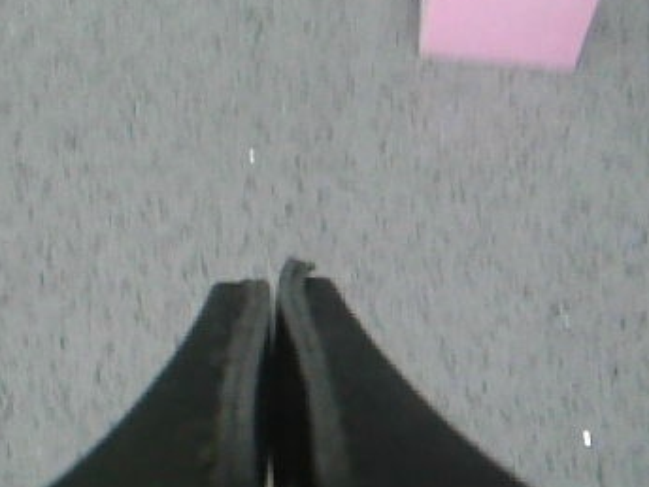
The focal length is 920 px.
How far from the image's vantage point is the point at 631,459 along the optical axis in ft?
0.940

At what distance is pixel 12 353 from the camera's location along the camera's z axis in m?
0.293

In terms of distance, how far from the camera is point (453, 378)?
0.297 metres

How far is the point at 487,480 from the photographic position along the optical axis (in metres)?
0.076

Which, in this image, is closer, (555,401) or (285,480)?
(285,480)

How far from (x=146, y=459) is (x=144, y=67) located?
30.7cm

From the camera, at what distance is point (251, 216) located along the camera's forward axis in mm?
327

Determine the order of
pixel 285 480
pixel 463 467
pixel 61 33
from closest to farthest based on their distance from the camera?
pixel 463 467, pixel 285 480, pixel 61 33

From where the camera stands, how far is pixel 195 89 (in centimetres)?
36.0

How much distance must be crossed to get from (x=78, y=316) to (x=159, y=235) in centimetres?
3.9

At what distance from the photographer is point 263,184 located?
1.100 ft

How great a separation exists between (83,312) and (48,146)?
0.241 ft

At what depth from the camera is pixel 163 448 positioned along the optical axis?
0.261 feet

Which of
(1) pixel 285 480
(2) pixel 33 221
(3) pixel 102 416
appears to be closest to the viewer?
(1) pixel 285 480

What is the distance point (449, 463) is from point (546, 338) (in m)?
0.236

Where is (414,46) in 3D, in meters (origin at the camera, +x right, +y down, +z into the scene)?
(0.037, -0.082, 0.380)

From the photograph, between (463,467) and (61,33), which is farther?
(61,33)

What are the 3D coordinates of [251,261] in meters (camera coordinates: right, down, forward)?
(-0.025, 0.006, 0.317)

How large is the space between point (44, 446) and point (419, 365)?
0.380ft

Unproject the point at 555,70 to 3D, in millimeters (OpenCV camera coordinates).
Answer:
(93, -70, 375)

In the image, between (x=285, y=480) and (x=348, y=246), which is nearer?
(x=285, y=480)

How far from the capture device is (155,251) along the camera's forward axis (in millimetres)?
317

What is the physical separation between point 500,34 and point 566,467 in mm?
165
